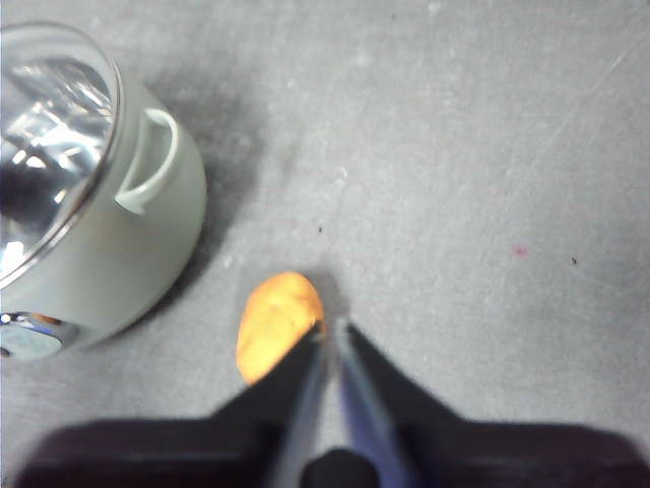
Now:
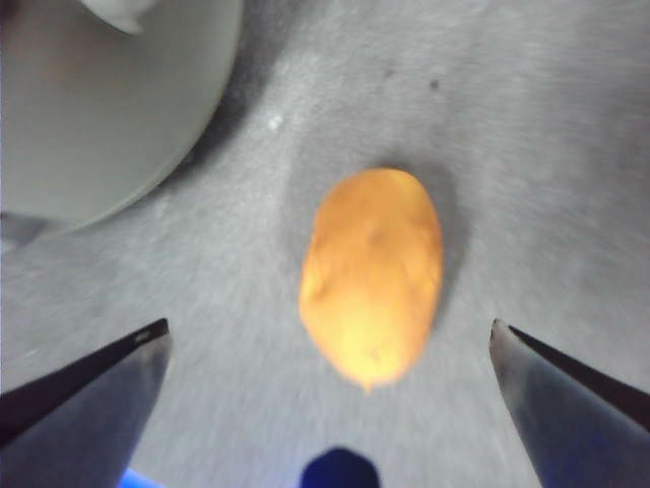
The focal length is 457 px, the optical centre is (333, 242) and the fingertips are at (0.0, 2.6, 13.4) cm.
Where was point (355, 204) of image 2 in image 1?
[267, 292]
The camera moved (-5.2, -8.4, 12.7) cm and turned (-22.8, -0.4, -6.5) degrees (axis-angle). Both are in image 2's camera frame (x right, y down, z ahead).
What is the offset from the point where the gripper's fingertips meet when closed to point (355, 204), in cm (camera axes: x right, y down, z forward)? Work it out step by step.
In image 1: (267, 292)
Lens distortion: small
Corrected for the turn = (267, 292) rotated by (22.8, 0.4, 6.5) degrees = (273, 98)
Shift in y = 98 - 204 = -106 px
Pixels from centre = 98 - 242 = -144 px
Depth = (focal length * move down - pixels from centre * move ahead) / shift = (457 * (-8.4) - (-144) * 12.7) / (-106) = (-3838.8 - (-1828.8)) / (-106) = -2010 / (-106) = 19.0 cm
Right of the camera = (x - centre x) * depth / focal length = (355 - 333) * 19.0 / 457 = 0.9 cm
Down from the camera = (y - centre y) * depth / focal length = (204 - 242) * 19.0 / 457 = -1.6 cm
Offset = (right, down, depth) - fingertips = (0.9, -1.6, 19.0) - (0.0, 2.6, 13.4) = (0.9, -4.2, 5.6) cm
Between the fingers? no
